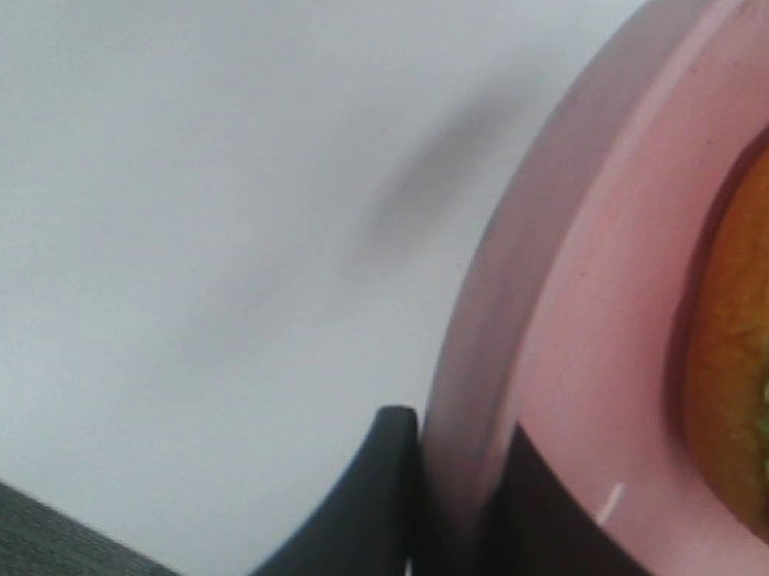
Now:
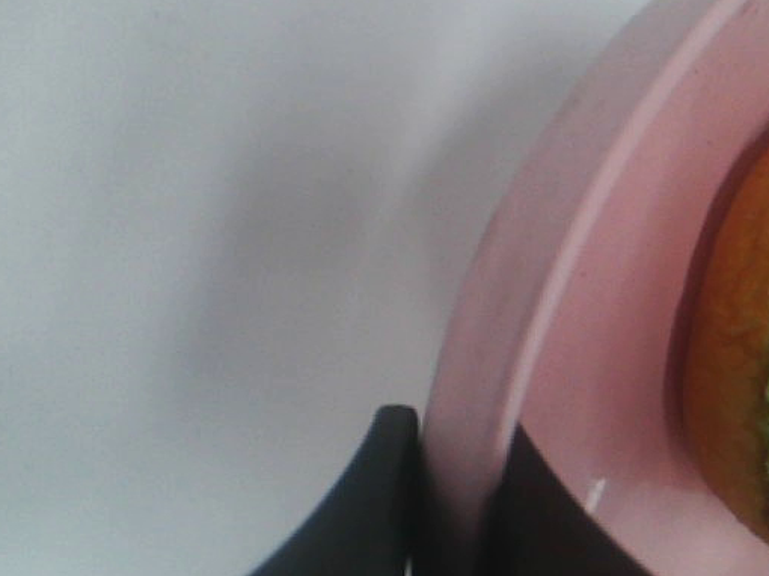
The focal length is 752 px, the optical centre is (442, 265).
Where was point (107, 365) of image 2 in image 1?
[163, 186]
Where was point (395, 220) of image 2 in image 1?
[407, 189]
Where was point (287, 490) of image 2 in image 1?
[244, 352]
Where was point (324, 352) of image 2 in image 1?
[317, 260]
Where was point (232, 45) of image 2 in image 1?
[348, 10]
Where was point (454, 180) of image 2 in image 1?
[461, 181]
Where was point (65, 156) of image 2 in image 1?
[205, 26]
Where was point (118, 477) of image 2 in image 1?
[131, 273]
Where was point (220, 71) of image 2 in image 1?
[332, 23]
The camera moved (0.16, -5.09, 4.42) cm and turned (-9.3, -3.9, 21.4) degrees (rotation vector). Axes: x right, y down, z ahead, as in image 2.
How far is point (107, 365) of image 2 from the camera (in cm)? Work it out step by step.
Match in image 1: (163, 186)
Lens distortion: small
Without the rotation = (163, 186) rotated by (9.3, 3.9, -21.4) degrees = (182, 165)
Parallax in y = 165 - 365 = -200 px
Pixels from centre = 165 - 265 = -100 px
Depth = (focal length × move down - pixels from centre × move ahead) / parallax = (752 × (-5.09) - (-100) × 4.42) / (-200) = (-3827.68 - (-442)) / (-200) = -3385.68 / (-200) = 16.9 cm
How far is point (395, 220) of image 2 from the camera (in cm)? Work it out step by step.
Match in image 1: (407, 189)
Lens distortion: small
Without the rotation = (407, 189) rotated by (9.3, 3.9, -21.4) degrees = (408, 75)
Parallax in y = 75 - 220 = -145 px
Pixels from centre = 75 - 265 = -190 px
Depth = (focal length × move down - pixels from centre × move ahead) / parallax = (752 × (-5.09) - (-190) × 4.42) / (-145) = (-3827.68 - (-839.8)) / (-145) = -2987.88 / (-145) = 20.6 cm
